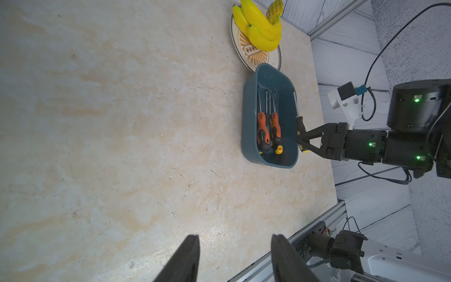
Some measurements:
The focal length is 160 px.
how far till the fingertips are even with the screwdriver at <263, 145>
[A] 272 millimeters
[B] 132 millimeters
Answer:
A
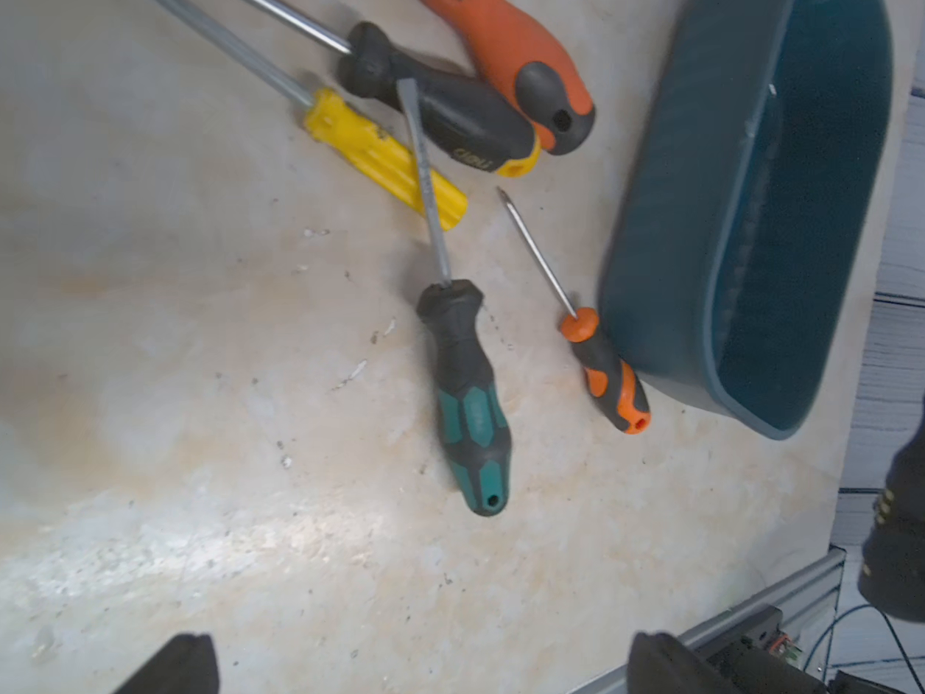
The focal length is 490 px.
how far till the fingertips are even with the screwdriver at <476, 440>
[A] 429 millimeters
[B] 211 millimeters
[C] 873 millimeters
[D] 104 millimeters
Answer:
D
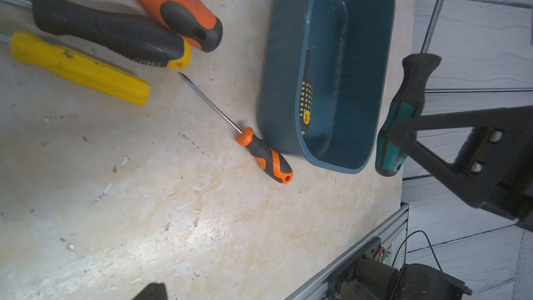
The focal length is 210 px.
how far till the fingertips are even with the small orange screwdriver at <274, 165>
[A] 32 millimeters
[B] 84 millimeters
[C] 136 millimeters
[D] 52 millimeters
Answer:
C
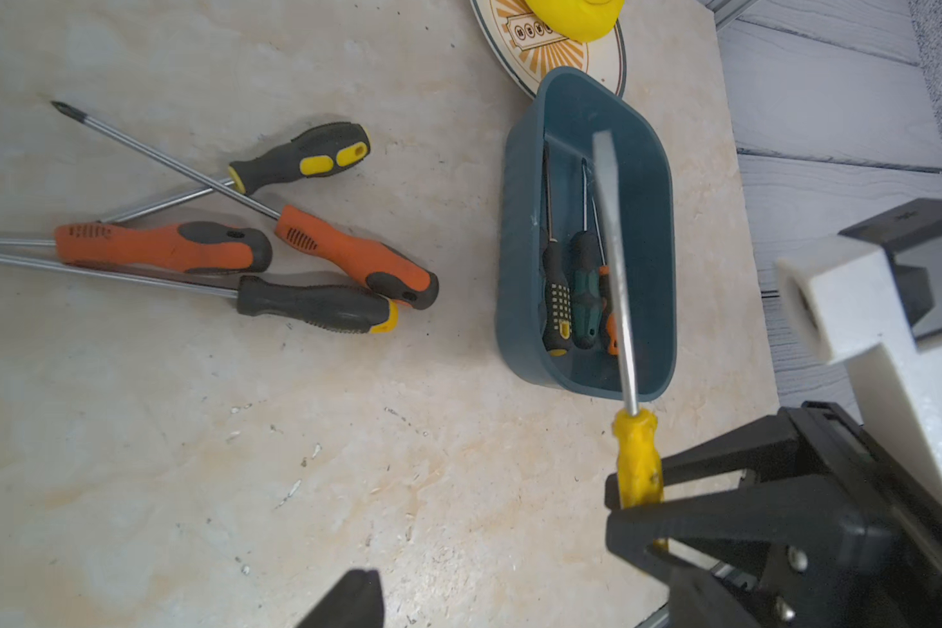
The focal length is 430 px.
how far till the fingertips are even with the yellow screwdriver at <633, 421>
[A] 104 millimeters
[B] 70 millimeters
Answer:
B
